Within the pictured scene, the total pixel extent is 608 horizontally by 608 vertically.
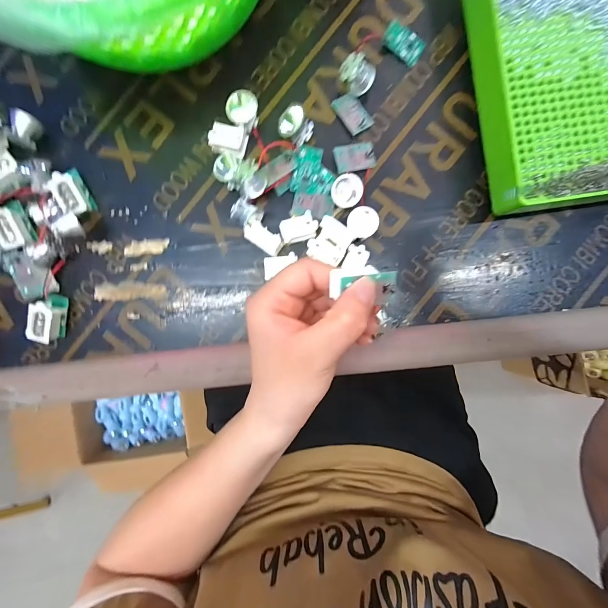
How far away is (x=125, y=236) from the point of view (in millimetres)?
243

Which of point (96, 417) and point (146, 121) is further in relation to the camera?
point (96, 417)

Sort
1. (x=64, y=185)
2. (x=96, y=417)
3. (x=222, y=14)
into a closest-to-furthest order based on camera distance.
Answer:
(x=222, y=14) < (x=64, y=185) < (x=96, y=417)

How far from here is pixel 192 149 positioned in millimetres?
243

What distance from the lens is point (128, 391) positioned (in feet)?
0.759

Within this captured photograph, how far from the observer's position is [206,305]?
0.796 feet

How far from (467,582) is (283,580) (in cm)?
11.6

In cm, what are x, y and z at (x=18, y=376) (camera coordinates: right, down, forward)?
(-23.2, 5.9, 24.1)

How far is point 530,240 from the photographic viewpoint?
0.791ft

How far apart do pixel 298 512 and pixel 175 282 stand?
0.223 meters

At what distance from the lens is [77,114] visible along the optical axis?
24.4 centimetres

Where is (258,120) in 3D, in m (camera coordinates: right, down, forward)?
(-0.037, -0.150, 0.241)

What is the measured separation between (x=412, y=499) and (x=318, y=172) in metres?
0.299

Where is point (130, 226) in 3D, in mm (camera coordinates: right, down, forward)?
(-142, -64, 243)

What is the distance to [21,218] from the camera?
0.235 metres

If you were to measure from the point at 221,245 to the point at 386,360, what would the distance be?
0.160 metres

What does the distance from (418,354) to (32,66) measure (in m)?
0.389

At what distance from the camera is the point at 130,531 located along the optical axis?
9.84 inches

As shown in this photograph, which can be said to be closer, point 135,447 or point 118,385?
point 118,385

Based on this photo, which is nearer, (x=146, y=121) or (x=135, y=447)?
(x=146, y=121)

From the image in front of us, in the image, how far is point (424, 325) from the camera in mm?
240

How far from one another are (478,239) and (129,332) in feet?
0.971

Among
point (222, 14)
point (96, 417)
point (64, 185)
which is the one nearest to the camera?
point (222, 14)
